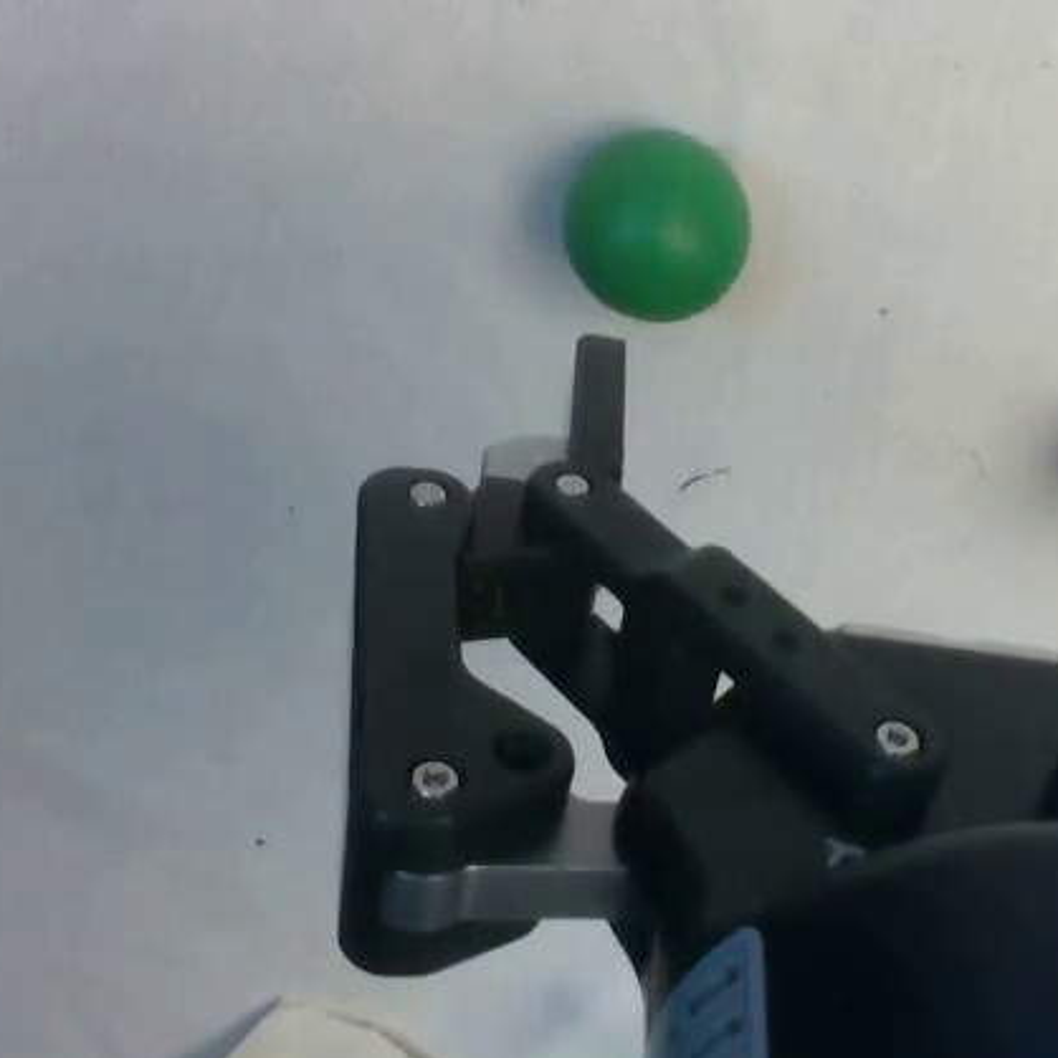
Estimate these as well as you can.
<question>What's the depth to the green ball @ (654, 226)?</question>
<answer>34.9 cm</answer>
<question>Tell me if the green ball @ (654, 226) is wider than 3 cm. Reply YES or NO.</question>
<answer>YES</answer>
